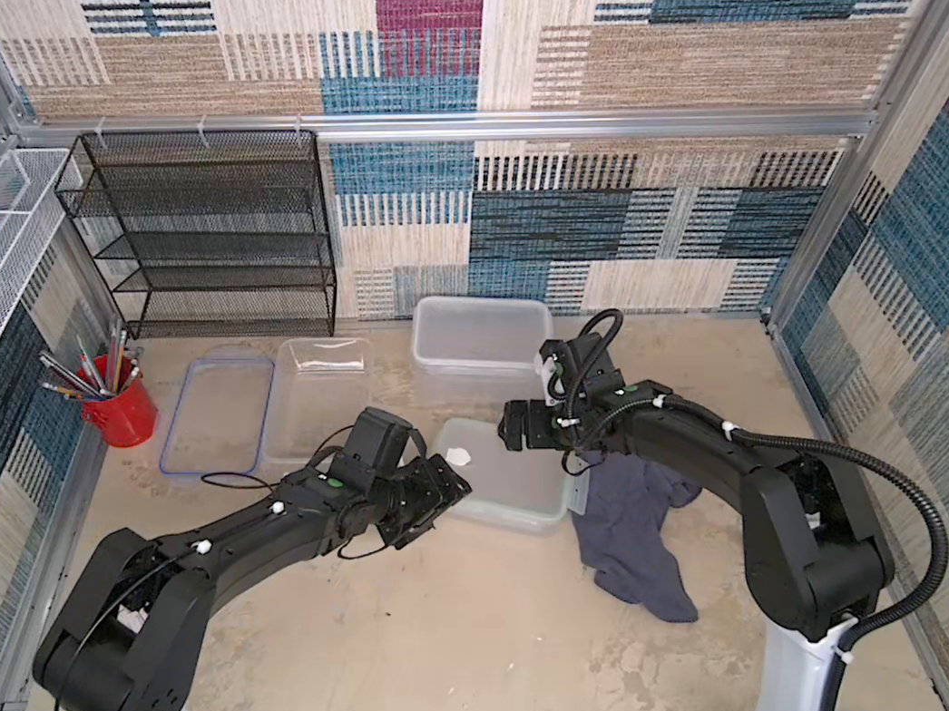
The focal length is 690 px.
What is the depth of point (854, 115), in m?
0.96
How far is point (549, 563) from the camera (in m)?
0.94
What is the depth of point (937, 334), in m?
0.88
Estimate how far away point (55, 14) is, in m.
0.84
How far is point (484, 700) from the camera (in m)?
0.83
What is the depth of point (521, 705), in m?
0.83
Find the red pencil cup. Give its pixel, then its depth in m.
(124, 409), 1.021 m
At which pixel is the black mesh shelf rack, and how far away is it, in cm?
(192, 232), 111.1 cm
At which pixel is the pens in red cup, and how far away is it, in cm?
(88, 382), 102.2 cm
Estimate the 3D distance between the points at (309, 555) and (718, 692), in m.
0.55
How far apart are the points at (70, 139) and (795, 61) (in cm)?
97.2
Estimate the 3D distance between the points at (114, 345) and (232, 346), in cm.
21.7
